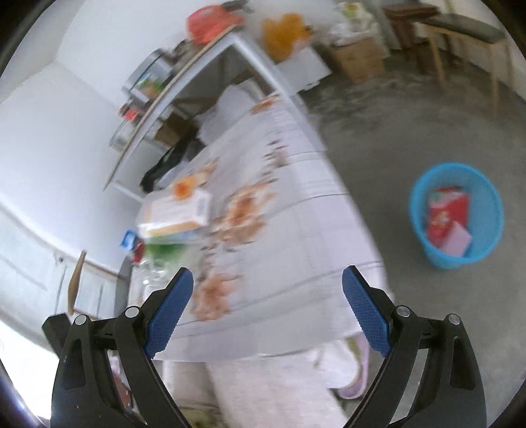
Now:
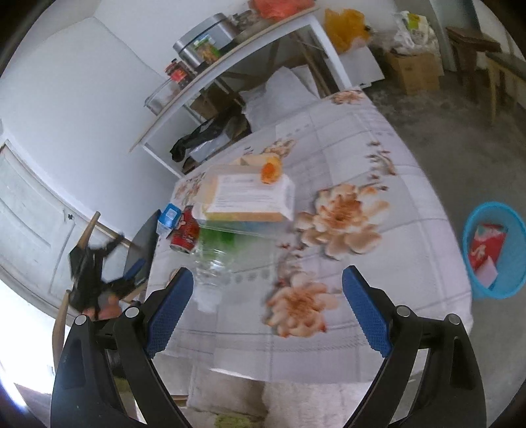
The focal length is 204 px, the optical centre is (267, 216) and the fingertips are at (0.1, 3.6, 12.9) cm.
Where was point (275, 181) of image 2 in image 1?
[189, 196]
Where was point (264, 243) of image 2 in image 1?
[194, 248]
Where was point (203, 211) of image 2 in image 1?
[145, 230]
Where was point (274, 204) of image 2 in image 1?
[187, 216]
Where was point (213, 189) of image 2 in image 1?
[149, 212]
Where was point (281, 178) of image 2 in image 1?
[194, 193]
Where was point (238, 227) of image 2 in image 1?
[171, 239]
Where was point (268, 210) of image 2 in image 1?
[183, 221]
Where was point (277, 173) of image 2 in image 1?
[189, 189]
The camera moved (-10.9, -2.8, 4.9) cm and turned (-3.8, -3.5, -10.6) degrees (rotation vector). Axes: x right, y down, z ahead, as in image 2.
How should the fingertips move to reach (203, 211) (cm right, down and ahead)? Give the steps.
Match in image 1: (145, 230)
Lens distortion: too large to triangulate
Estimated depth ≈ 26.9 cm
Right of the camera ≈ -8.8 cm
Down from the camera ≈ -0.7 cm
From the fingertips = (right, down, depth) - fingertips = (-8.8, -0.7, 26.9) - (0.1, 3.6, 12.9) = (-8.9, -4.3, 14.0) cm
Between the fingers? no
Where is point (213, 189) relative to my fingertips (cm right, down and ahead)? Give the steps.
Match in image 1: (149, 212)
Lens distortion: too large to triangulate
Estimated depth ≈ 27.7 cm
Right of the camera ≈ -7.6 cm
Down from the camera ≈ -3.8 cm
From the fingertips = (right, down, depth) - fingertips = (-7.6, -3.8, 27.7) - (0.1, 3.6, 12.9) = (-7.7, -7.4, 14.8) cm
Between the fingers? no
